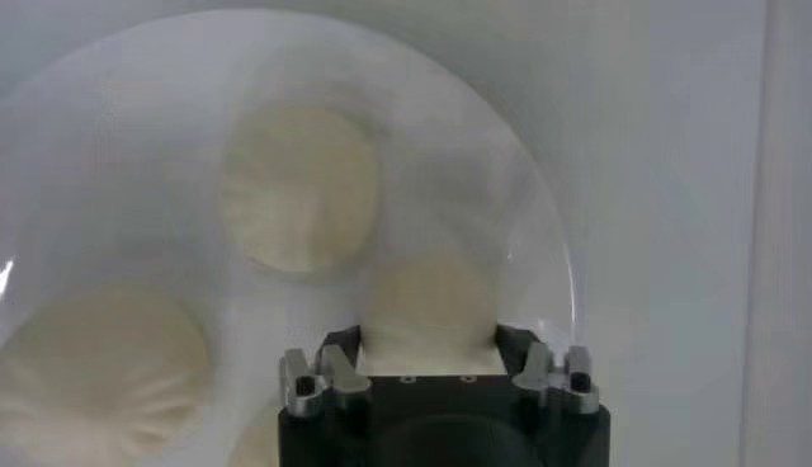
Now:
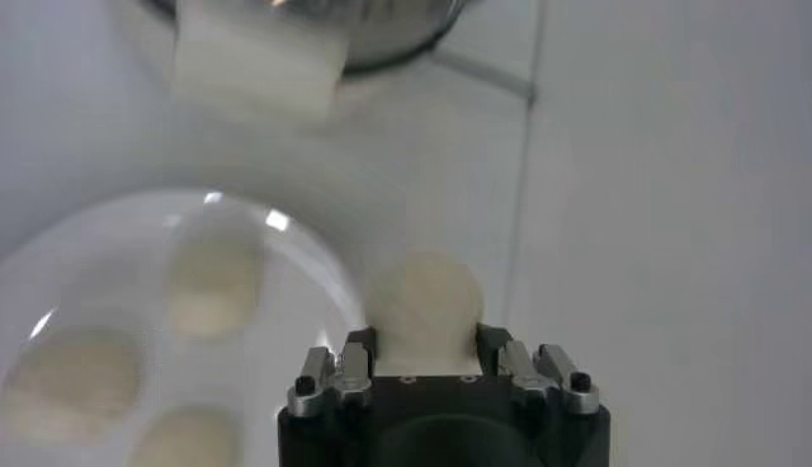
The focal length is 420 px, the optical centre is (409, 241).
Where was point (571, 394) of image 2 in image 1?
on the gripper
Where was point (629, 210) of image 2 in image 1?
out of view
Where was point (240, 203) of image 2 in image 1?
[327, 32]
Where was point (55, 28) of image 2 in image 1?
out of view
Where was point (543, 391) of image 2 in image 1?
on the gripper
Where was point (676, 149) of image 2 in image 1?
out of view
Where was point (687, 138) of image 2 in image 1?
out of view
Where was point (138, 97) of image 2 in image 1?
out of view
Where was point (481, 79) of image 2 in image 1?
out of view
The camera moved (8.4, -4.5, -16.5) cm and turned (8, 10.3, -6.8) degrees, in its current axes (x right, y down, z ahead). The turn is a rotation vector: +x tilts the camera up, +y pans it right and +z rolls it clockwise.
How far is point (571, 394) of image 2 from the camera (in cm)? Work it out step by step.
Same point in image 1: it moves with the camera, so can't triangulate
Depth ≈ 14.9 cm
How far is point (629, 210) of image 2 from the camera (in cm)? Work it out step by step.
Same point in image 1: out of view, so can't triangulate
Depth ≈ 62.1 cm
